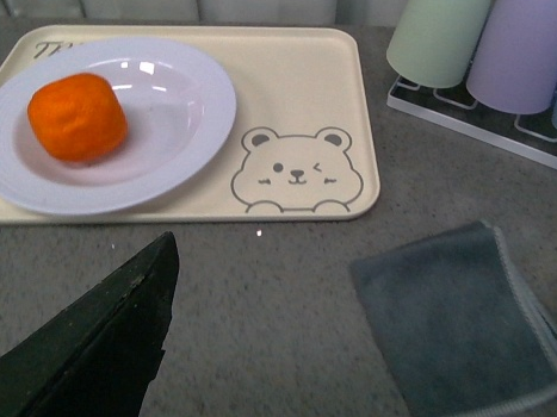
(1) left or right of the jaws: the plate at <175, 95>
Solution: Left
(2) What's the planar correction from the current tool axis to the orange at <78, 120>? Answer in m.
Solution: Left: 0.205 metres and down: 0.107 metres
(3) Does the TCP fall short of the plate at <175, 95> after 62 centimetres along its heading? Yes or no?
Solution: No
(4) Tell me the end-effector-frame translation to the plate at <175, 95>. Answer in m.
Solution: Left: 0.162 metres, down: 0.138 metres and forward: 0.370 metres
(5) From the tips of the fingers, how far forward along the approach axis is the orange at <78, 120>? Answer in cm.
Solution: Around 25.6 centimetres
